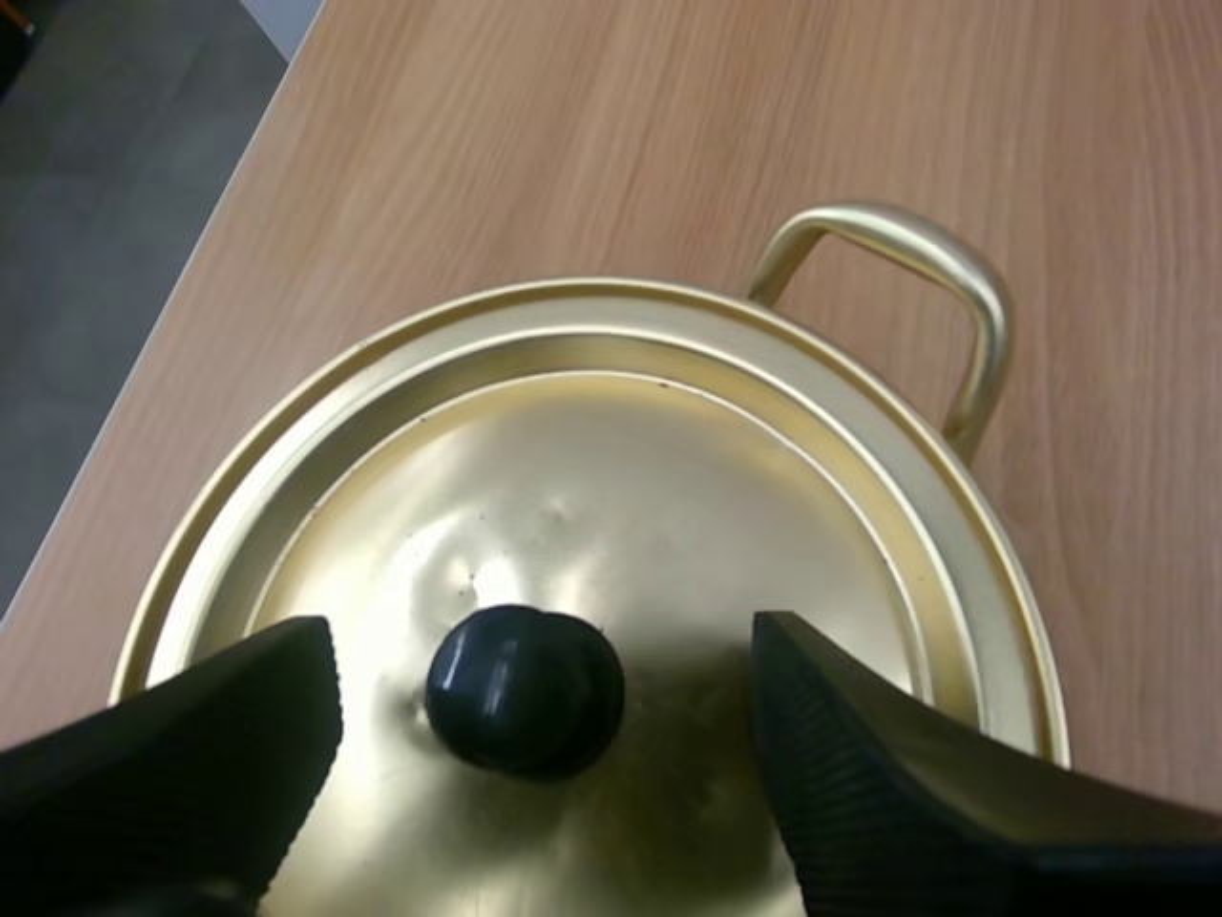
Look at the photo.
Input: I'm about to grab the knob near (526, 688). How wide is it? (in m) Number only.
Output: 0.032
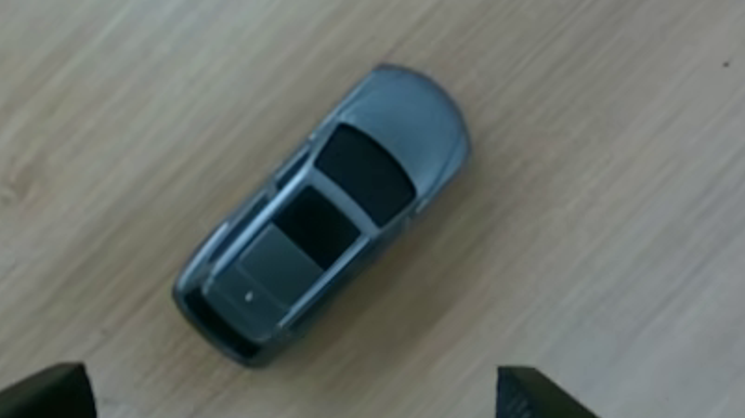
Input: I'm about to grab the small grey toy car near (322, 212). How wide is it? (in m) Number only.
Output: 0.024
